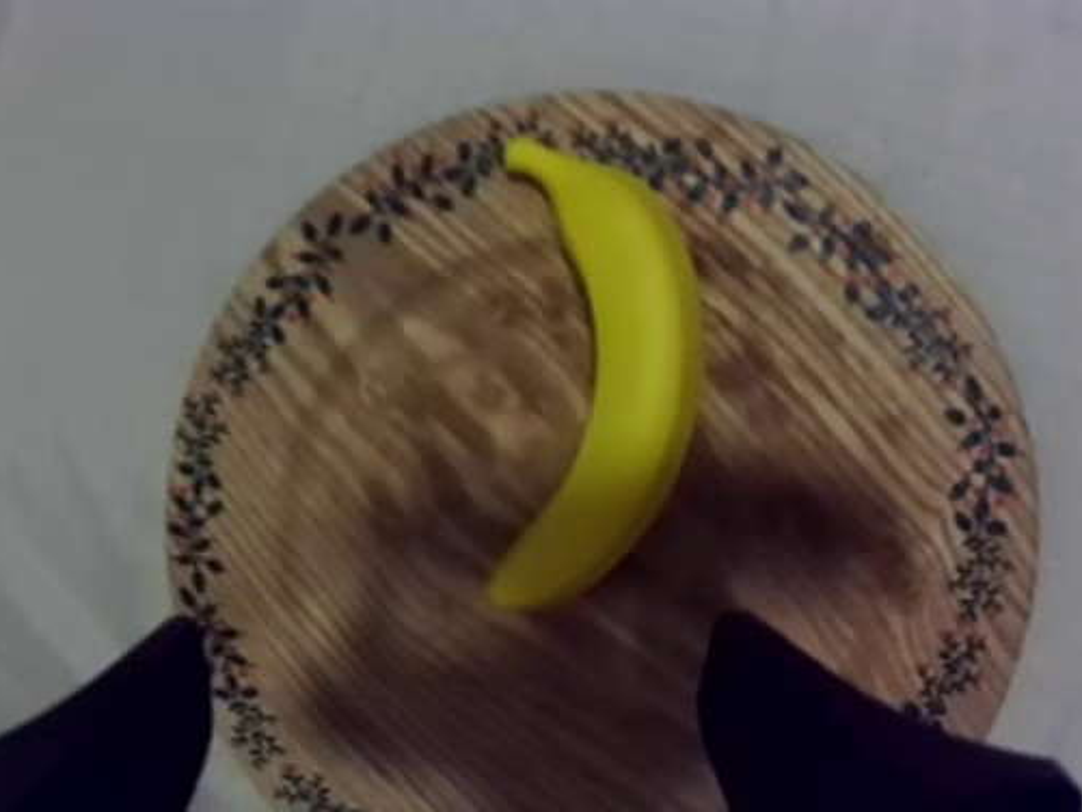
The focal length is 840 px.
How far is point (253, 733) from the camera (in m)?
0.348
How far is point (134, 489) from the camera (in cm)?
37.7
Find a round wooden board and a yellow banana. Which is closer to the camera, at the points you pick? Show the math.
Round wooden board: pixel (381, 430), depth ≈ 32.5 cm
Yellow banana: pixel (623, 232), depth ≈ 27.3 cm
Depths: 27.3 < 32.5
Answer: yellow banana
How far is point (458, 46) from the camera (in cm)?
31.6
